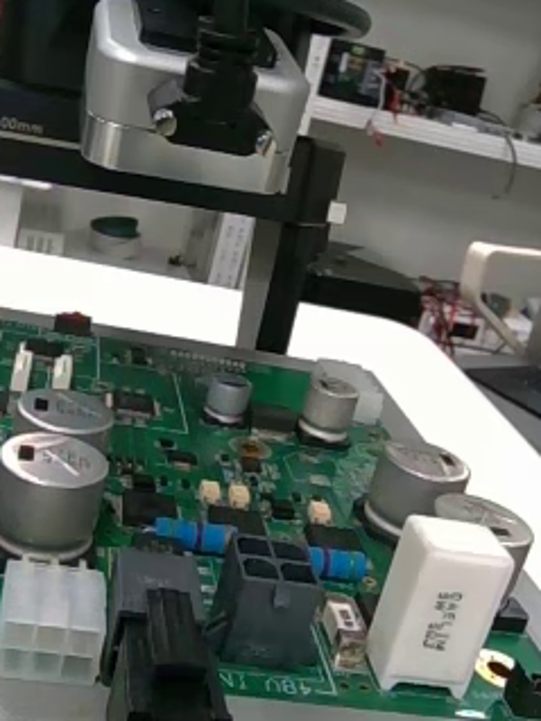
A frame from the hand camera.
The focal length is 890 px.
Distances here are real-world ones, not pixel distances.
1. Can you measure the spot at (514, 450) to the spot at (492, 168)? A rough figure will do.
Around 254 centimeters.
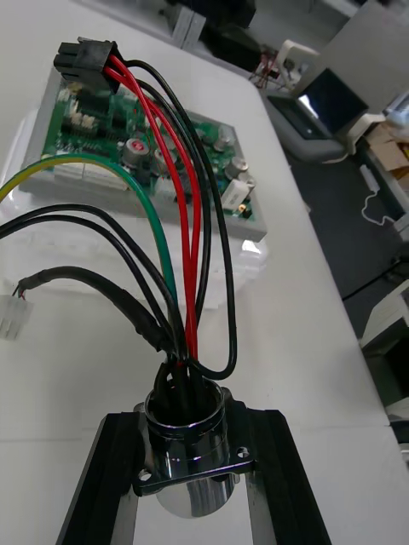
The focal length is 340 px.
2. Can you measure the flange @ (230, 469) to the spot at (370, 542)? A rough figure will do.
Around 34 centimeters.
